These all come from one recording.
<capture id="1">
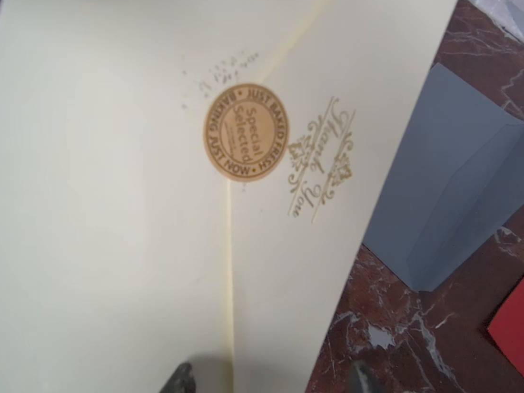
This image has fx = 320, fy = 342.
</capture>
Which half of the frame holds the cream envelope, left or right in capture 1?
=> left
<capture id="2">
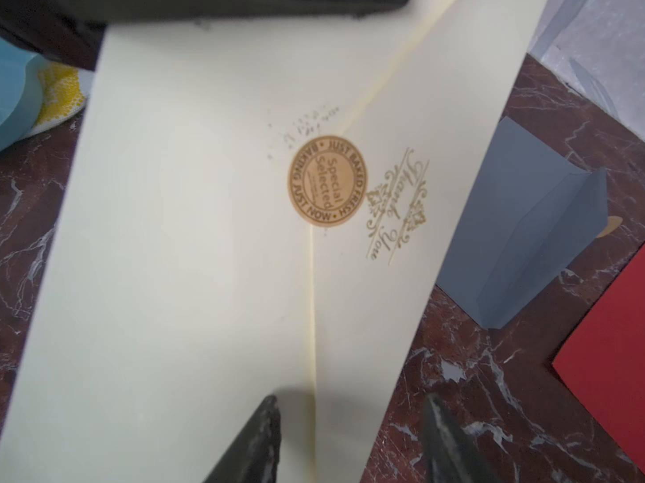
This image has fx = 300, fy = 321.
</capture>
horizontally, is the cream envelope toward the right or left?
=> left
